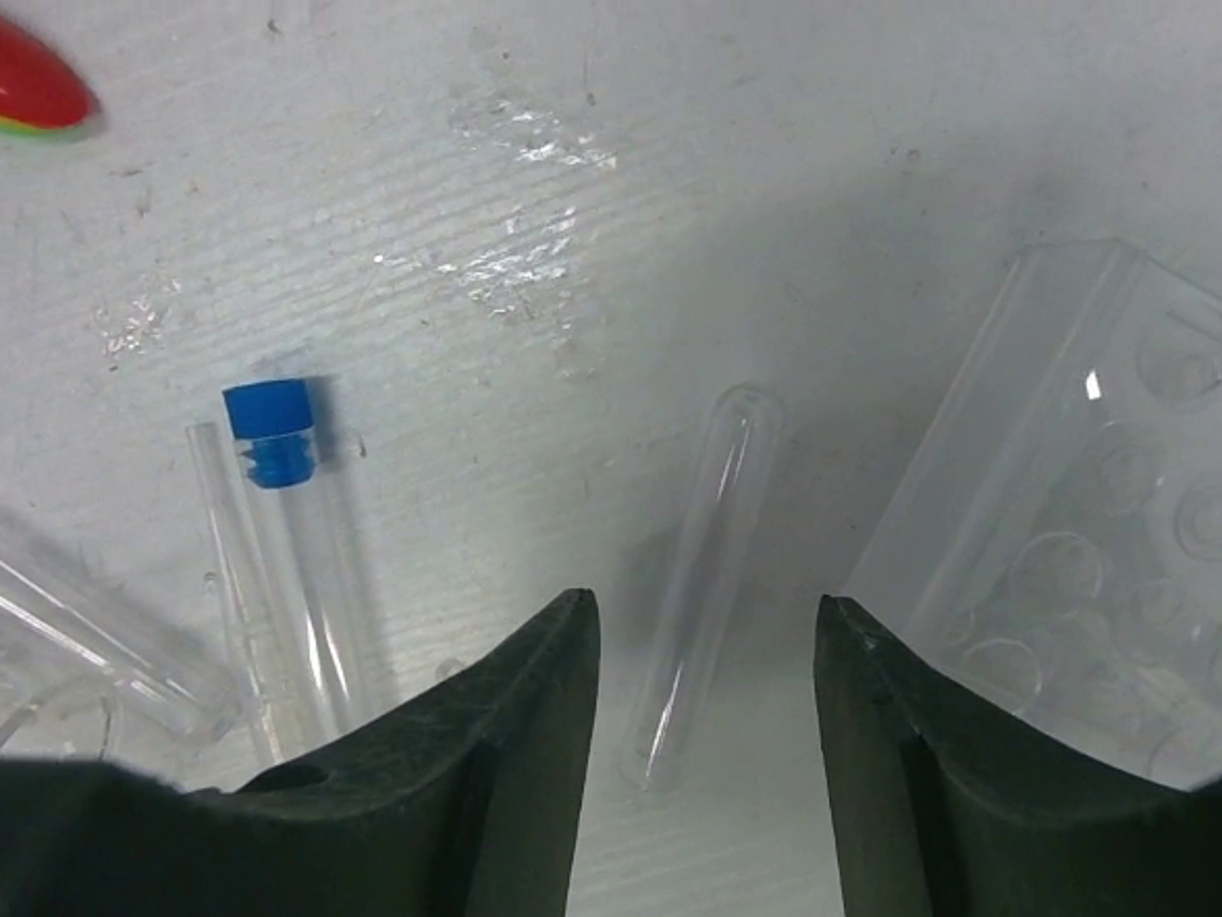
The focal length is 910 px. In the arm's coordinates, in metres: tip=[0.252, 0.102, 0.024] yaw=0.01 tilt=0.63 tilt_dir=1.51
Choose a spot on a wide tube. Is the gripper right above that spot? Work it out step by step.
Wide tube: pixel (745, 431)
Where the gripper would land: (700, 569)
Error right in the image: about 0.008 m
Error up in the image: about 0.026 m
Image right, in the arm's axes = (cos(yaw), sin(yaw)) = (cos(0.01), sin(0.01)) = (1.000, 0.010)
Image up, in the arm's axes = (-sin(yaw), cos(yaw)) = (-0.010, 1.000)
Move = error right * image right + error up * image up = 0.008 * (1.000, 0.010) + 0.026 * (-0.010, 1.000) = (0.008, 0.026) m
Goal = tip + move = (0.252, 0.102) + (0.008, 0.026) = (0.260, 0.128) m
Distance to move = sqrt(0.008^2 + 0.026^2) = 0.027 m
Lined up (within 0.02 m)? 0.027 >= 0.02, so no
